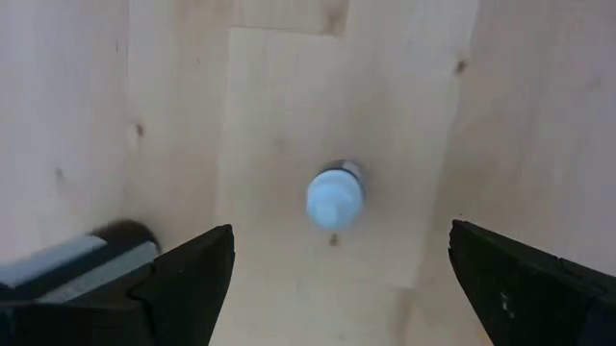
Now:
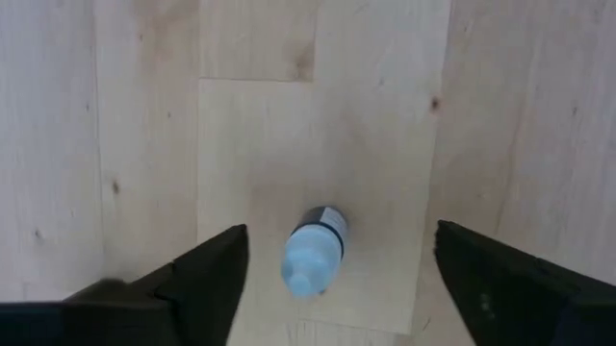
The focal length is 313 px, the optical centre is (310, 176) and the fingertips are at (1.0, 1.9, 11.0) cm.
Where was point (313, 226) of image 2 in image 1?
[336, 171]
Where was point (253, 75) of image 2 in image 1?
[285, 26]
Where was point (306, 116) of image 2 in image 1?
[333, 71]
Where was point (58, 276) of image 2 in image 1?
[76, 212]
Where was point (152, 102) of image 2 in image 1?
[183, 48]
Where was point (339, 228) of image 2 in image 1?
[357, 179]
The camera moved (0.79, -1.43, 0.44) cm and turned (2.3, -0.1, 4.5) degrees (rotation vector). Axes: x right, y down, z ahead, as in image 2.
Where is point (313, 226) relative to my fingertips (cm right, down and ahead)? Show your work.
Match in image 1: (336, 171)
Lens distortion: small
With the camera's turn undone = (336, 171) rotated by (-2.3, 0.1, -4.5) degrees = (337, 182)
Parallax in y = 182 - 226 = -44 px
Pixels from centre = 182 - 176 = 6 px
Depth = (focal length * move down - pixels from centre * move ahead) / parallax = (313 * (-1.43) - 6 * 0.44) / (-44) = (-447.59 - 2.64) / (-44) = -450.23 / (-44) = 10.2 cm
Right of the camera = (x - centre x) * depth / focal length = (313 - 310) * 10.2 / 313 = 0.1 cm
Down from the camera = (y - centre y) * depth / focal length = (226 - 176) * 10.2 / 313 = 1.6 cm
From the fingertips = (right, down, depth) - fingertips = (0.1, 1.6, 10.2) - (1.0, 1.9, 11.0) = (-0.9, -0.3, -0.8) cm
Would the fingertips close on that exact spot? yes
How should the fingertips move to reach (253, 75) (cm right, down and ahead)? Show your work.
Match in image 1: (285, 26)
Lens distortion: small
With the camera's turn undone = (285, 26) rotated by (-2.3, 0.1, -4.5) degrees = (275, 44)
Parallax in y = 44 - 75 = -31 px
Pixels from centre = 44 - 176 = -132 px
Depth = (focal length * move down - pixels from centre * move ahead) / parallax = (313 * (-1.43) - (-132) * 0.44) / (-31) = (-447.59 - (-58.08)) / (-31) = -389.51 / (-31) = 12.6 cm
Right of the camera = (x - centre x) * depth / focal length = (253 - 310) * 12.6 / 313 = -2.3 cm
Down from the camera = (y - centre y) * depth / focal length = (75 - 176) * 12.6 / 313 = -4.1 cm
From the fingertips = (right, down, depth) - fingertips = (-2.3, -4.1, 12.6) - (1.0, 1.9, 11.0) = (-3.3, -6.0, 1.6) cm
Would the fingertips close on that exact spot? no
